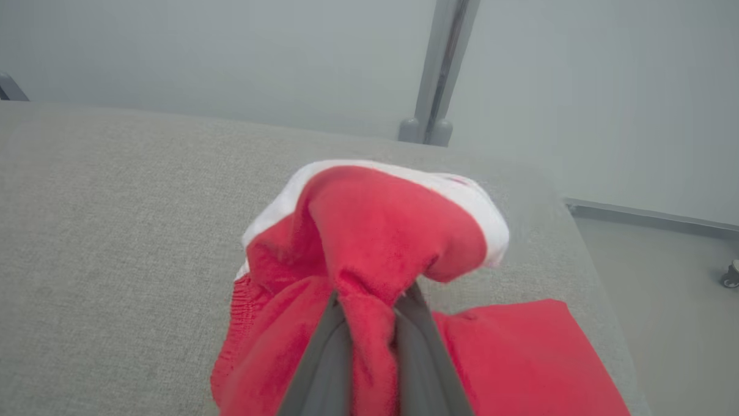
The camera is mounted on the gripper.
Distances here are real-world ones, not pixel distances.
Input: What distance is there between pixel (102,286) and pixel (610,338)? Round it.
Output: ~0.38 m
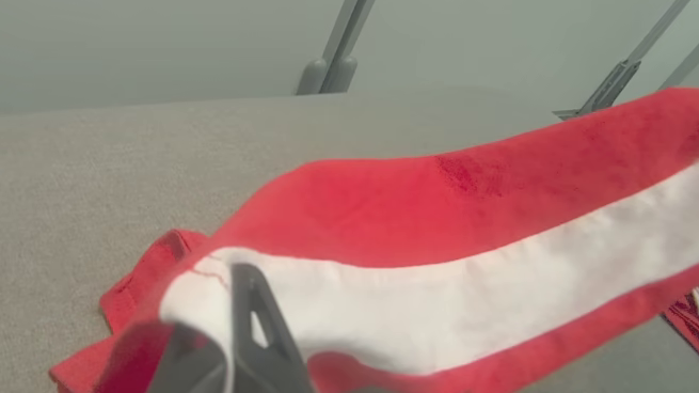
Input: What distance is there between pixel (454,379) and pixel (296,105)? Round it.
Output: ~0.39 m
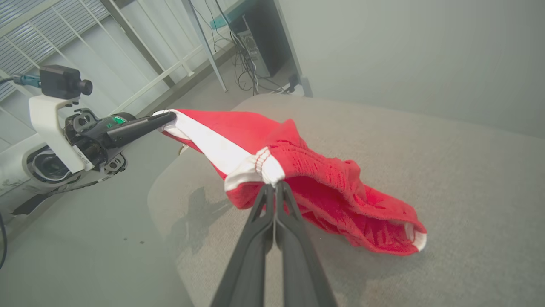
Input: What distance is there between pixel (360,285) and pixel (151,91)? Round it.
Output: ~1.90 m
